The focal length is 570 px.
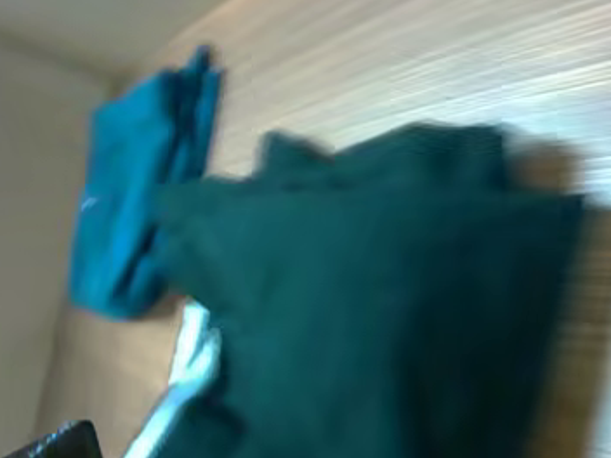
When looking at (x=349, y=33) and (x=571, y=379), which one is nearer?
(x=571, y=379)

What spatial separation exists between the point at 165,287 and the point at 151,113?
16.0 centimetres

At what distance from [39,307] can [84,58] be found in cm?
34.8

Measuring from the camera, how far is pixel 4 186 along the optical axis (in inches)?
31.58

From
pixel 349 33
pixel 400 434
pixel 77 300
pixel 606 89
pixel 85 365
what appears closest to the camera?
pixel 400 434

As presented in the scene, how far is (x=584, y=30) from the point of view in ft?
0.740

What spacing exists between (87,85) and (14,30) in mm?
108

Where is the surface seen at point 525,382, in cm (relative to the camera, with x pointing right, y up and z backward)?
(8.1, -5.7, -19.6)

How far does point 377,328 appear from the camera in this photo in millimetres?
196

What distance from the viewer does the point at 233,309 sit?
1.000 feet

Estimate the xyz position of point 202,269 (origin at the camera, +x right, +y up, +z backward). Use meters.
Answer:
(-0.053, -0.022, -0.309)

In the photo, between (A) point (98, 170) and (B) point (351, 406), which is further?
(A) point (98, 170)

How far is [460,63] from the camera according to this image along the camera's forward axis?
28.4 centimetres

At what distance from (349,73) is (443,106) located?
3.81 inches

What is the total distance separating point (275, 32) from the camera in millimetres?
471

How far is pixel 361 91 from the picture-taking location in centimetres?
35.1

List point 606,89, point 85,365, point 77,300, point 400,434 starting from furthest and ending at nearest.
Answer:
point 85,365
point 77,300
point 606,89
point 400,434

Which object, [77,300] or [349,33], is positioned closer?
[349,33]

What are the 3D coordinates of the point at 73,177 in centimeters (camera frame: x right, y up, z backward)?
(-32.2, 7.2, -84.9)

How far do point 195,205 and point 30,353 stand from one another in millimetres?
636

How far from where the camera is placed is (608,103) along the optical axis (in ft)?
0.685

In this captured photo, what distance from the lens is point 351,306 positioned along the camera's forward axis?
0.681 ft

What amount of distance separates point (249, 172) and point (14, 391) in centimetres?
57.6
